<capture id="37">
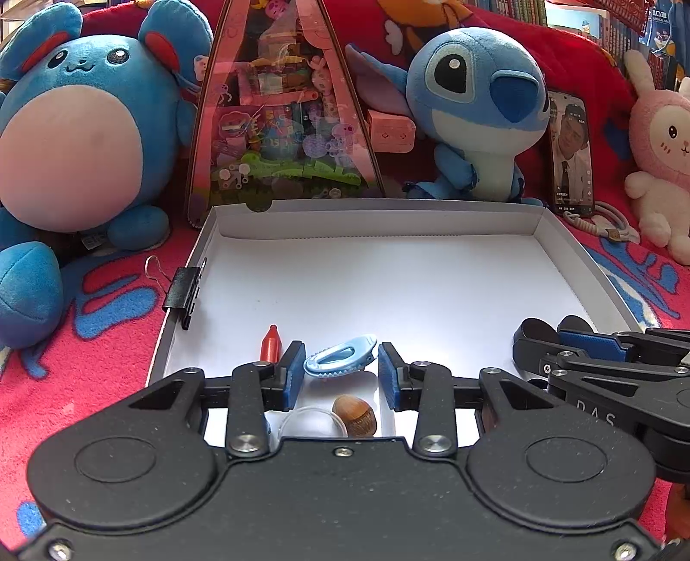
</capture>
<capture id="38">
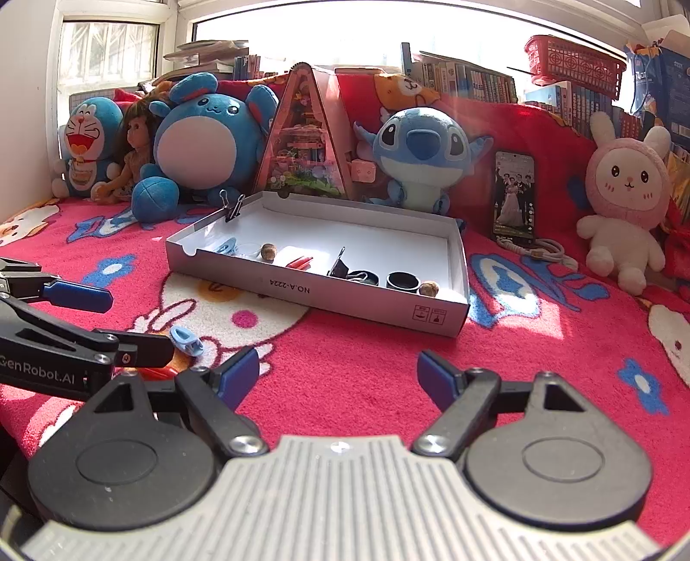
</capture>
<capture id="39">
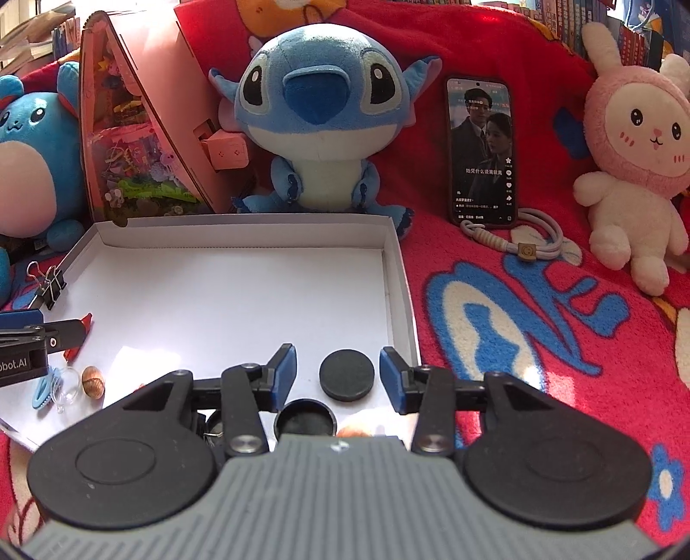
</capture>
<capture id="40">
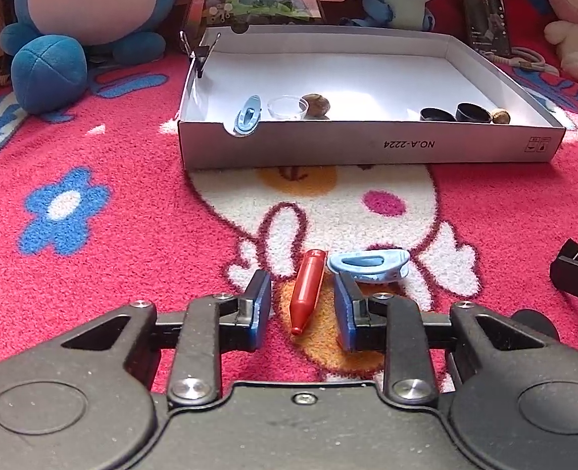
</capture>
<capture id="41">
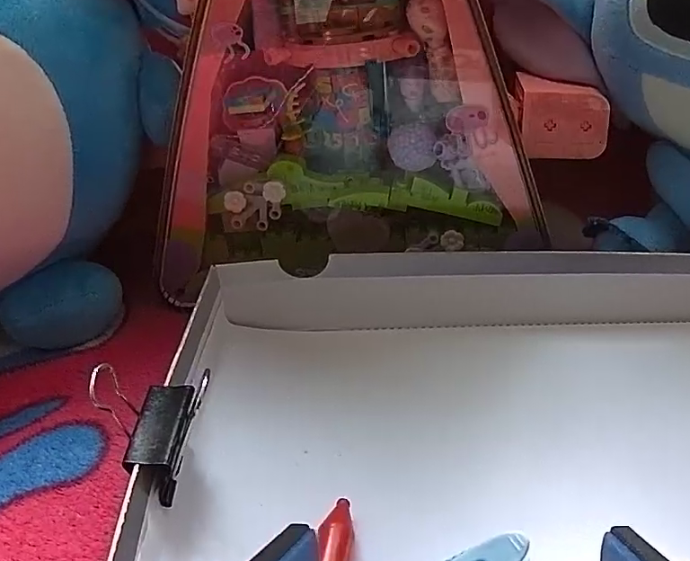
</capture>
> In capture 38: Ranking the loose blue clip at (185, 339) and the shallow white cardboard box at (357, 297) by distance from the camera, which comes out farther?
The shallow white cardboard box.
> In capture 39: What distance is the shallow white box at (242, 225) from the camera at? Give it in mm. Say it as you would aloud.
Two hundred sixty-four millimetres.
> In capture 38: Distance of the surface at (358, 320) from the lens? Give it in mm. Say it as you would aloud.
Two hundred seventy-five millimetres.
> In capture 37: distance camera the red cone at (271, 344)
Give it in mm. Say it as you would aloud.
One hundred seventy millimetres.
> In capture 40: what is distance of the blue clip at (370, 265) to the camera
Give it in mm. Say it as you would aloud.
One hundred seventy-eight millimetres.
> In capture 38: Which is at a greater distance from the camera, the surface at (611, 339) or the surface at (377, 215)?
The surface at (377, 215).
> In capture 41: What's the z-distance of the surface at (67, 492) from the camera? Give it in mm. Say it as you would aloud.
Two hundred fifteen millimetres.
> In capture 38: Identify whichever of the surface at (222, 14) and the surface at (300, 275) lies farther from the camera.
The surface at (222, 14).
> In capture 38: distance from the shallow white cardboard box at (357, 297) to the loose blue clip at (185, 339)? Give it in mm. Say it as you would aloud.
One hundred forty-one millimetres.
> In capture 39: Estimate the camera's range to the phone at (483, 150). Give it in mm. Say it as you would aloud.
Two hundred ninety-eight millimetres.
